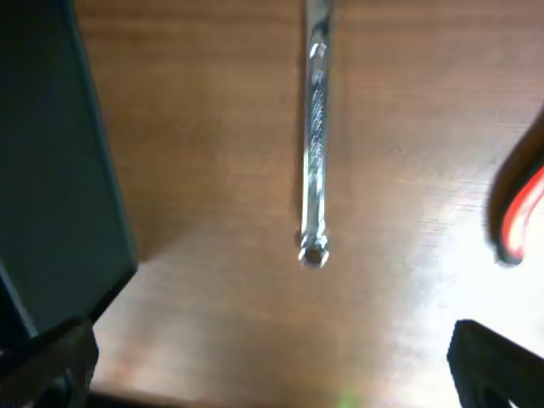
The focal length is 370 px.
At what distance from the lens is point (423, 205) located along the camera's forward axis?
0.610ft

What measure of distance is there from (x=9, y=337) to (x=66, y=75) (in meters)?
0.13

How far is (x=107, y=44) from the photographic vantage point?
0.592 ft

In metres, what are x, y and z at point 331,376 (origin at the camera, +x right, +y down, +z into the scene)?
(0.043, 0.126, 0.267)

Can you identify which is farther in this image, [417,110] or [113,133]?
[113,133]

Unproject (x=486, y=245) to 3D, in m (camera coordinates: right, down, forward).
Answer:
(0.111, 0.021, 0.189)

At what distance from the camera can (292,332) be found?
0.25m

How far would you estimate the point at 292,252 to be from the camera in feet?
0.72

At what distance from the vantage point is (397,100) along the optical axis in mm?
164

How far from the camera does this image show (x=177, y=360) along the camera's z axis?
11.75 inches

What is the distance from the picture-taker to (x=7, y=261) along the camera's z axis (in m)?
0.15

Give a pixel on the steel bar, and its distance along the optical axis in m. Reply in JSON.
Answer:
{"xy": [314, 135], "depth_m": 0.179}

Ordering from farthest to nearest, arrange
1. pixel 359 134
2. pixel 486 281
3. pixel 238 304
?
pixel 238 304, pixel 486 281, pixel 359 134

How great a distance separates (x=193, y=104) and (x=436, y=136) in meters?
0.12

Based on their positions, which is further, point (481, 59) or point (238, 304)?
point (238, 304)

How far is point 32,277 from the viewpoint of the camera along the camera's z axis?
169 mm

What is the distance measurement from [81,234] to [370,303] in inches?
6.75

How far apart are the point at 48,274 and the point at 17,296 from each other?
0.73 inches
